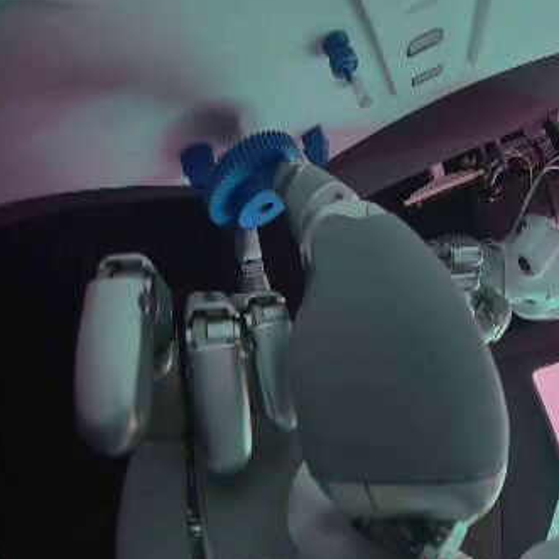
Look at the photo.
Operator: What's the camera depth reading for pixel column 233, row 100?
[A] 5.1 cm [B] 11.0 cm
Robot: B
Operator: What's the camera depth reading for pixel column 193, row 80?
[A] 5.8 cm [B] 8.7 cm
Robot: B
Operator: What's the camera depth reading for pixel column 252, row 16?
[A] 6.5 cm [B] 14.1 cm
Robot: A
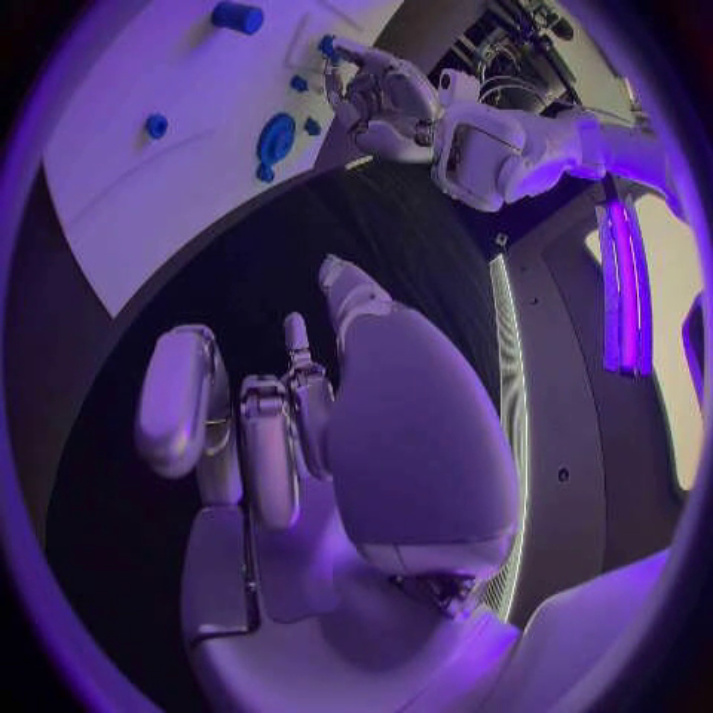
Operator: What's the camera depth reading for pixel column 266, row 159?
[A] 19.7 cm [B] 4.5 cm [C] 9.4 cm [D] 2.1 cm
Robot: A
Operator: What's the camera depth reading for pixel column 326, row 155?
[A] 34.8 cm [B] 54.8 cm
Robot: A
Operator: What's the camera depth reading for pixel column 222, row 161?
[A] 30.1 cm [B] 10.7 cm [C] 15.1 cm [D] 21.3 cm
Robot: C
